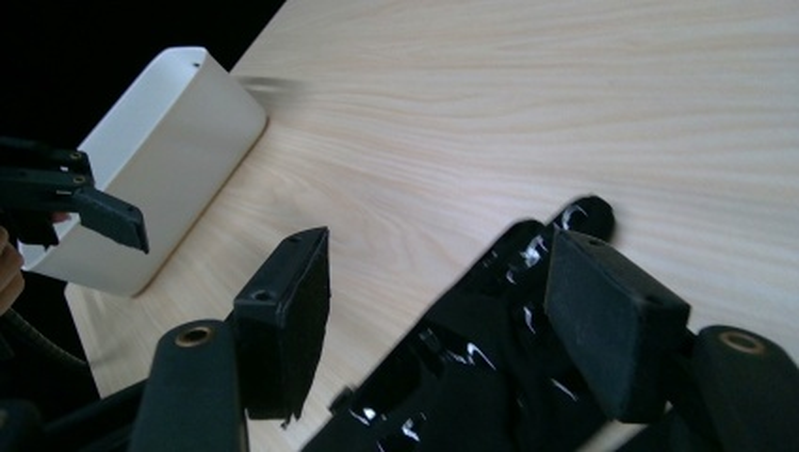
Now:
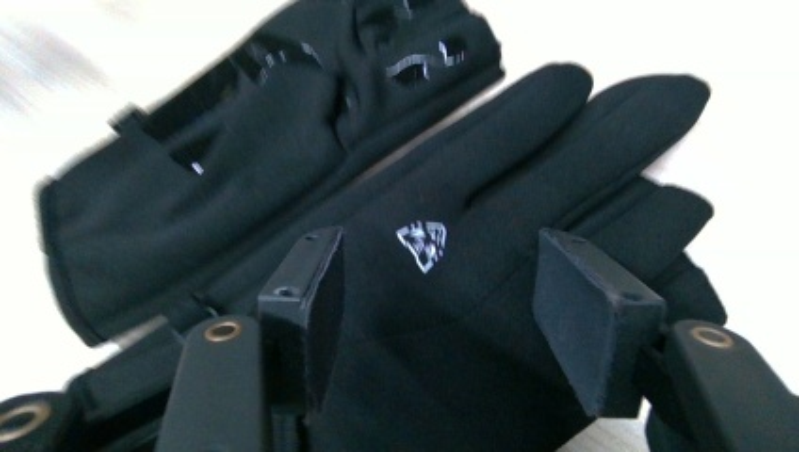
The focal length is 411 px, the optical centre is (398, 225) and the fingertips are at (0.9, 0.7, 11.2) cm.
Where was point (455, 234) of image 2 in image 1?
out of view
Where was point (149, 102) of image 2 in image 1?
[357, 382]
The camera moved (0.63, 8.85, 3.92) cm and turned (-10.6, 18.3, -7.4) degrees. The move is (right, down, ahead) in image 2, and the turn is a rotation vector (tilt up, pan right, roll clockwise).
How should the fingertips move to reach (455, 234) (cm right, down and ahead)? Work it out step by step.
Match in image 1: out of view, so can't triangulate
Estimated depth ≈ 11.2 cm
Right of the camera = (x − centre x) × depth / focal length = (455 − 398) × 11.2 / 411 = 1.6 cm
Down from the camera = (y − centre y) × depth / focal length = (234 − 225) × 11.2 / 411 = 0.2 cm
From the fingertips = (right, down, depth) − fingertips = (1.6, 0.2, 11.2) − (0.9, 0.7, 11.2) = (0.7, -0.5, 0.0) cm
Between the fingers? yes
